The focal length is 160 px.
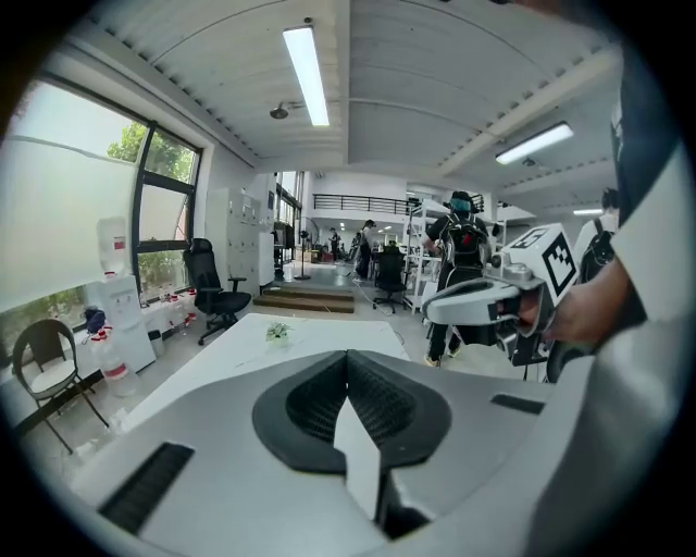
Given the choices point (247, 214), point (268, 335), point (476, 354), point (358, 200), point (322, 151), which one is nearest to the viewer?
point (268, 335)

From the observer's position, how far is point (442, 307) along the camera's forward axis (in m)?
0.156

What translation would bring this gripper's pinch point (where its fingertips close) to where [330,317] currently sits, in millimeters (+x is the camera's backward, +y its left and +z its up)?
(-2417, 251, -647)

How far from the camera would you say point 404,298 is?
3.148 meters

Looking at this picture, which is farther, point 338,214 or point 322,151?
point 338,214

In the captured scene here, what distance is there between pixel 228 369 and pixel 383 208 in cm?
495.1

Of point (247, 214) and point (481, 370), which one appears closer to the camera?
point (481, 370)

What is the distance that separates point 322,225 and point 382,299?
3002mm

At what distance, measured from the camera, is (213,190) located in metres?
1.824

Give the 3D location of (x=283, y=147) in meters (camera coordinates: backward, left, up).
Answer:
(-2.511, 1.161, 2.352)

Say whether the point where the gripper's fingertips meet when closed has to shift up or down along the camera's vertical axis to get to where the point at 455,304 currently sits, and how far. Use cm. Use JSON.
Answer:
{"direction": "up", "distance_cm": 2.1}

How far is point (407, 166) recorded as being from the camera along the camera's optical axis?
2.911m

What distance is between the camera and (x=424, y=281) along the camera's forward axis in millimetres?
2658

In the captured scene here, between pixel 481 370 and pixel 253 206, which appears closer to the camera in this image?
pixel 481 370

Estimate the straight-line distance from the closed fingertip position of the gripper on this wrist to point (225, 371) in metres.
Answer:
0.492

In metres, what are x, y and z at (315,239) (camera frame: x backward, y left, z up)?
(-4.985, 0.918, 1.030)

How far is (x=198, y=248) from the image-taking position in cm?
149.4

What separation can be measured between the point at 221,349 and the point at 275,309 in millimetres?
2342

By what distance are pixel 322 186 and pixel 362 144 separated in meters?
2.336

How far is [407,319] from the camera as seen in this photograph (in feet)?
8.387

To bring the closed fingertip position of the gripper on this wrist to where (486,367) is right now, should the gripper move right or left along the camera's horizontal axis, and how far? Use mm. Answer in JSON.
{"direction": "right", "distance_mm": 1540}

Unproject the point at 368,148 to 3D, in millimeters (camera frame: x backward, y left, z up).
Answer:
(-2508, -407, 2235)

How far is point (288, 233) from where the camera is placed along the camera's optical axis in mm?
4689

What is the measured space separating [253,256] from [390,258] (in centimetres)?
253.8

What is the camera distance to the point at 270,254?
3.214 metres

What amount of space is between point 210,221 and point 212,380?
95.84 inches

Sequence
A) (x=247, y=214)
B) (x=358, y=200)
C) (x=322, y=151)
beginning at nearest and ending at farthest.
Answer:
1. (x=247, y=214)
2. (x=322, y=151)
3. (x=358, y=200)
